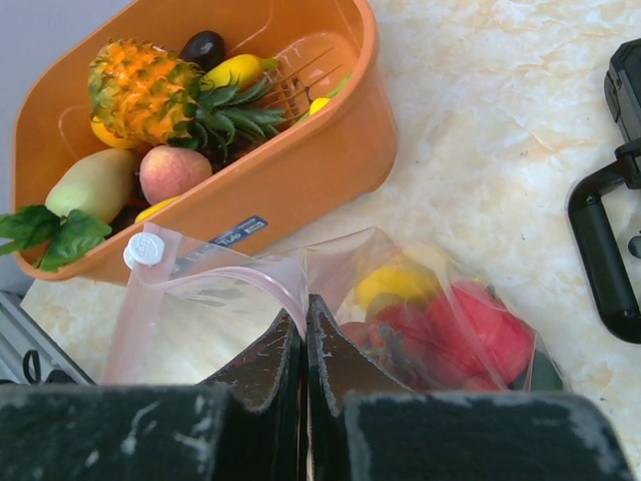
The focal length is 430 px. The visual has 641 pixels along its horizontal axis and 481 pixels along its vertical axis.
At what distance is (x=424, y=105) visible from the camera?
1.547ft

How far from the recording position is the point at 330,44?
520 millimetres

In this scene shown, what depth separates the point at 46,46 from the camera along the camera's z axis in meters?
0.596

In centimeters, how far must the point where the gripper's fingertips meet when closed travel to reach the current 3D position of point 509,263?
29.2

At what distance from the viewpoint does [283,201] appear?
1.285 feet

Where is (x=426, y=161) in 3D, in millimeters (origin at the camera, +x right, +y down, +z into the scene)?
(109, -81, 449)

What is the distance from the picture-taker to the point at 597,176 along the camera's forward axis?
35.3 centimetres

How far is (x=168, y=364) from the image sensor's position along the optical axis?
479mm

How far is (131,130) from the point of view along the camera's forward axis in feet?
1.379

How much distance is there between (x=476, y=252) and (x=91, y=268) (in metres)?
0.343

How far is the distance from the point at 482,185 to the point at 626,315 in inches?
6.40

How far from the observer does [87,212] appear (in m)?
0.417

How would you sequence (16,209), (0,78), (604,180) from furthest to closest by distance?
1. (0,78)
2. (16,209)
3. (604,180)

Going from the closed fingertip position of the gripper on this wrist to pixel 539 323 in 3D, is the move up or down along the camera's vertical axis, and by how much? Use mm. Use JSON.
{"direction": "down", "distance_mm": 47}

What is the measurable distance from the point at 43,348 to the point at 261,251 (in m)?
0.355

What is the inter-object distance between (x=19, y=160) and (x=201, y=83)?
21.0 centimetres

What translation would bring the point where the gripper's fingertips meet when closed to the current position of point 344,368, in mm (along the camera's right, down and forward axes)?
(10, 4, -63)

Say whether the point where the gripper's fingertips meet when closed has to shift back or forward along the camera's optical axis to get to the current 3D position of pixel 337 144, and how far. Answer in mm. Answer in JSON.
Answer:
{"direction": "forward", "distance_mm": 194}

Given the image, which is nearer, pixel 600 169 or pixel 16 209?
pixel 600 169

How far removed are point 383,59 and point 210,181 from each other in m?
0.299

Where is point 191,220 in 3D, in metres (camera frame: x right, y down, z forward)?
(-0.109, -0.016, 0.365)

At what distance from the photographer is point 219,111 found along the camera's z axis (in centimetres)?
44.2

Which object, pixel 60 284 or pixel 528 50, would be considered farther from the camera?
pixel 60 284

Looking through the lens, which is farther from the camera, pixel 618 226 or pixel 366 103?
pixel 618 226

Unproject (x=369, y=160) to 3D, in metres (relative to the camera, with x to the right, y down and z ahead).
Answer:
(0.044, -0.072, 0.394)

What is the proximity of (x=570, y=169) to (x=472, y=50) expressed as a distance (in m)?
0.175

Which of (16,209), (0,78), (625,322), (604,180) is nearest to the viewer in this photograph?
(625,322)
